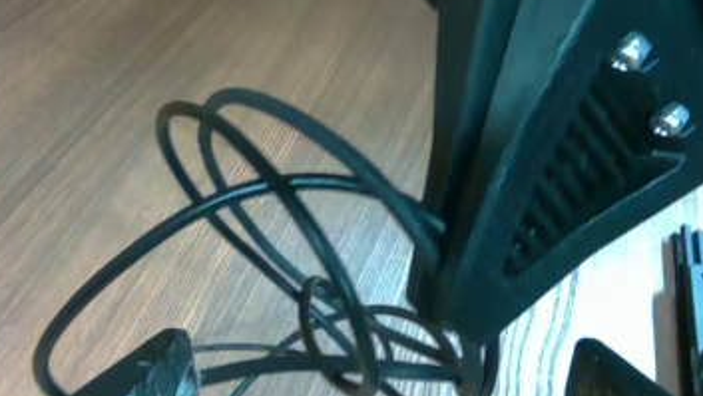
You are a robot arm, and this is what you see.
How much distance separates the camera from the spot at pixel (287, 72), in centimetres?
59.6

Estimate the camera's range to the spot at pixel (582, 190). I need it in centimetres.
13.1

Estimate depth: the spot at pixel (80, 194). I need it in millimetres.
479

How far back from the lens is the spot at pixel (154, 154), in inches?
20.1

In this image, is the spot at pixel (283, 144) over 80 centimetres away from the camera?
No

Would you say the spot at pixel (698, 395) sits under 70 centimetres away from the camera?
Yes

